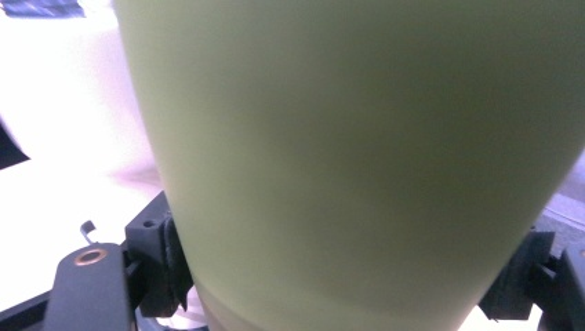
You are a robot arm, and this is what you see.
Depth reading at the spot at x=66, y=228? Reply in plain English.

Maybe 32.9 cm.

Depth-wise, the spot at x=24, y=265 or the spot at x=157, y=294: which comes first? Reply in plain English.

The spot at x=157, y=294, I think.

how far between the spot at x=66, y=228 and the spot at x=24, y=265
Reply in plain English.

Estimated: 4.9 cm.

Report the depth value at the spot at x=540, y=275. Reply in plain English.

Close to 6.6 cm.

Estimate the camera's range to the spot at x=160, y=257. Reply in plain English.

6.9 cm.

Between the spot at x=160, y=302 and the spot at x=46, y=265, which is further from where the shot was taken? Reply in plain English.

I'd go with the spot at x=46, y=265.

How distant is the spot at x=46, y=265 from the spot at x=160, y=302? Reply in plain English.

I'd say 30.7 cm.

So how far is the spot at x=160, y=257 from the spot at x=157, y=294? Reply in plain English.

approx 1.1 cm

